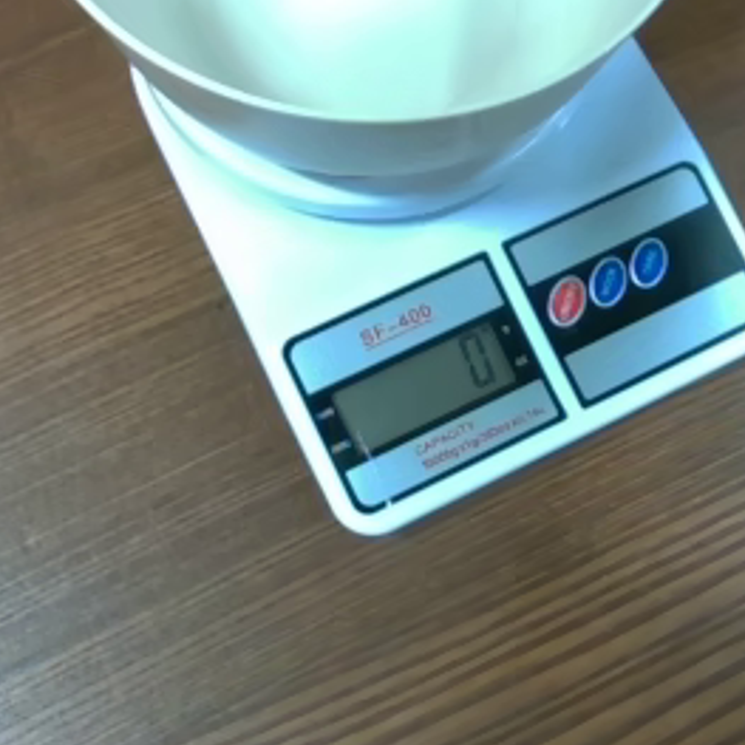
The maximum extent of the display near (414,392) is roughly 50 millimetres.
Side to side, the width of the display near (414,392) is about 20 millimetres.
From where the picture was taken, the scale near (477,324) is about 272 millimetres away.
